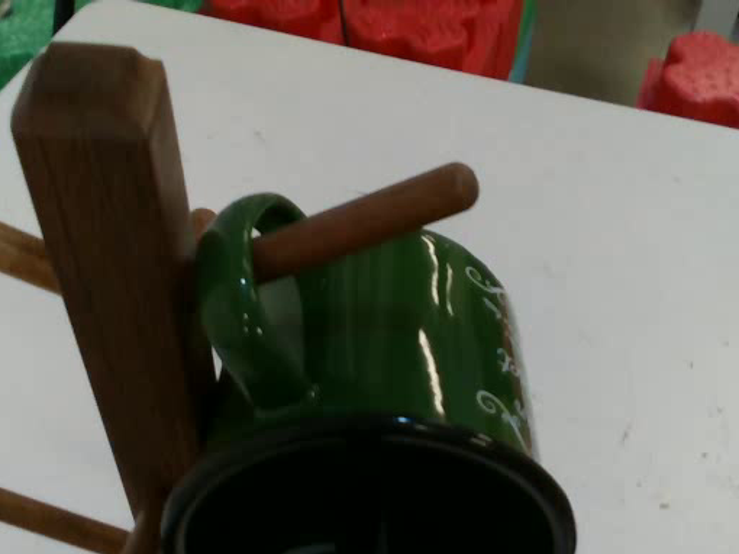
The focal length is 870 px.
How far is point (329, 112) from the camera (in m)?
0.672
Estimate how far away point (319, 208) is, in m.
0.602
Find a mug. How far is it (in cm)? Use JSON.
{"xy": [389, 364], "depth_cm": 17.8}
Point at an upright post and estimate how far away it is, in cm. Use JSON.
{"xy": [113, 247], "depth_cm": 15.6}
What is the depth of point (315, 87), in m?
0.690
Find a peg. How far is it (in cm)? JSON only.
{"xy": [364, 222], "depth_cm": 16.0}
